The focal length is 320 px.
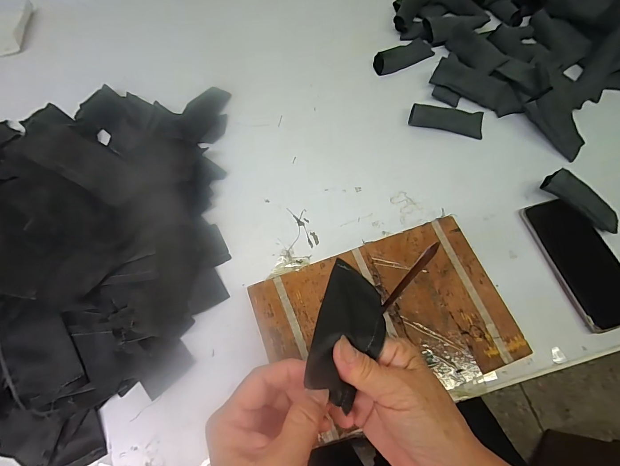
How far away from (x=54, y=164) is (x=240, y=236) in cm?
21.8

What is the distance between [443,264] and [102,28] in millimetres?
688

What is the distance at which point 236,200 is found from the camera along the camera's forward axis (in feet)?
1.417

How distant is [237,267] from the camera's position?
398 mm

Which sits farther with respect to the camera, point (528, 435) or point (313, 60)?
point (528, 435)

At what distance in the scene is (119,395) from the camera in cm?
34.1

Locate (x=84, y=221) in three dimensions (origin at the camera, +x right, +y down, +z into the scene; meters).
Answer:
(-0.247, -0.012, 0.350)

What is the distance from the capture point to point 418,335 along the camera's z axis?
0.355m

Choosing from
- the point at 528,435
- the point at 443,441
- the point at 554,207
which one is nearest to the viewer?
the point at 443,441

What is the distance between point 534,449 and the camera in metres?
0.941

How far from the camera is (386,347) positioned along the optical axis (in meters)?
0.231

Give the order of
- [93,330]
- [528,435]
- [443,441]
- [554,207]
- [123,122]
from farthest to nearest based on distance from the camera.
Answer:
[528,435] → [123,122] → [554,207] → [93,330] → [443,441]

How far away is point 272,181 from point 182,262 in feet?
0.532

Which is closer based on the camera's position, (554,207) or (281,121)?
(554,207)

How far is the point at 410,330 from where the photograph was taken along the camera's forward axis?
1.171ft

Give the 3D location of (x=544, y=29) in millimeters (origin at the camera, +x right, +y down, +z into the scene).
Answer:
(391, -339, 533)

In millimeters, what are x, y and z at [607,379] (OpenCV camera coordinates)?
(935, 459, 1005)

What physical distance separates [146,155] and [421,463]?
43.2 cm

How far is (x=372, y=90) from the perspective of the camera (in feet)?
1.690

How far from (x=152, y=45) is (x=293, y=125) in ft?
1.030

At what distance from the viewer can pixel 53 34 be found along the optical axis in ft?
1.859

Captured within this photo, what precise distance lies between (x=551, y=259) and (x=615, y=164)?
210 mm

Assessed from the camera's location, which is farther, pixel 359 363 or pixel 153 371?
pixel 153 371
